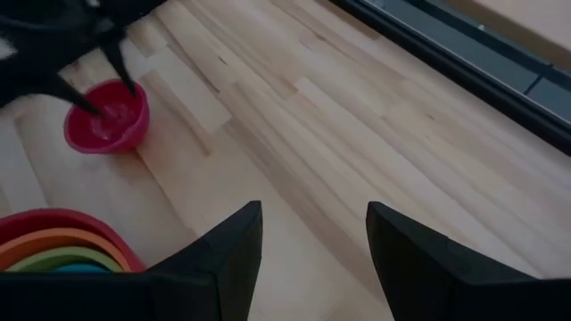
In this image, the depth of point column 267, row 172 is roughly 376mm.
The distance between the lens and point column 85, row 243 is 271mm.
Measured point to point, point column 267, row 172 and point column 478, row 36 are 358mm apart.
